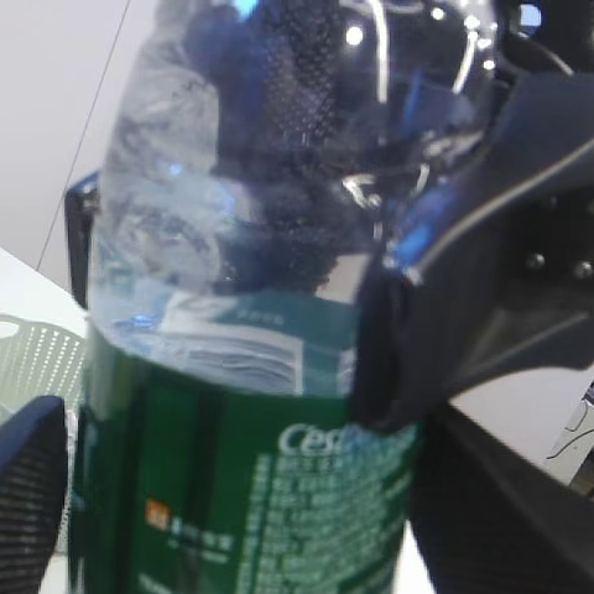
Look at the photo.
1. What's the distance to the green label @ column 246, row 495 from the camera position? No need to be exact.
That's 3 inches.
